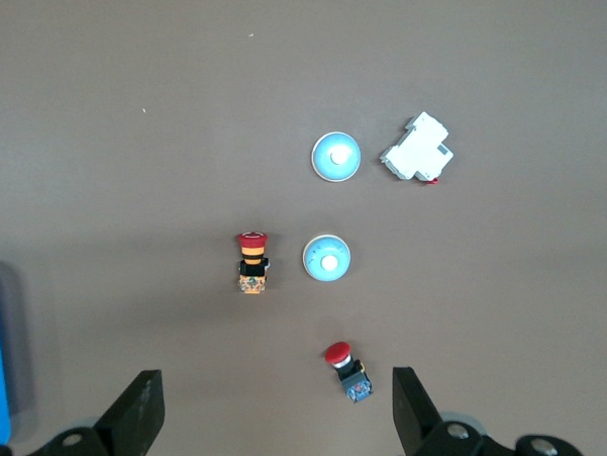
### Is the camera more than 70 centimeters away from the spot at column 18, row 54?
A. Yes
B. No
B

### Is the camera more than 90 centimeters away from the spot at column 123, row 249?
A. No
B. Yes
A

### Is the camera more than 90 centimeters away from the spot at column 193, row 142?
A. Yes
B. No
B

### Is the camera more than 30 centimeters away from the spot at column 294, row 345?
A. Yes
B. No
A

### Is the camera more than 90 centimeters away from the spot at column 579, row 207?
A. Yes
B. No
B

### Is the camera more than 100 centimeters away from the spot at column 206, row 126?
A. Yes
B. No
B

